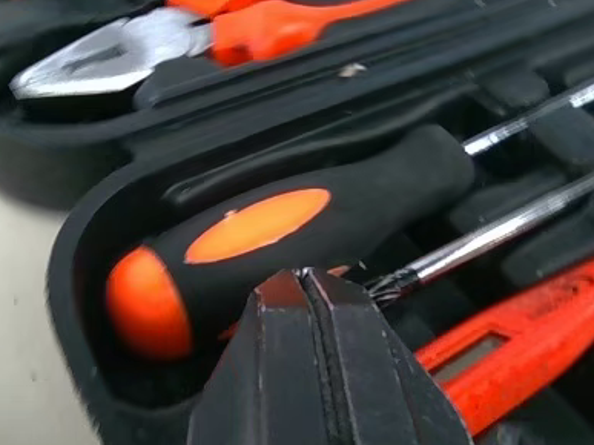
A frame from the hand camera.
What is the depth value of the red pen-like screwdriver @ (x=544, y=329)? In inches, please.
4.3 in
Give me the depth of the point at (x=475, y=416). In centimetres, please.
9.9 cm
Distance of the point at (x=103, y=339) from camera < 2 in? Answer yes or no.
no
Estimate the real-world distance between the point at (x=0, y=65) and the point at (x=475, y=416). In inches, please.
5.0 in
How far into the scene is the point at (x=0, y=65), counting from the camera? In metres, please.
0.139 m
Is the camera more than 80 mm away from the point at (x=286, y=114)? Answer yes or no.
yes
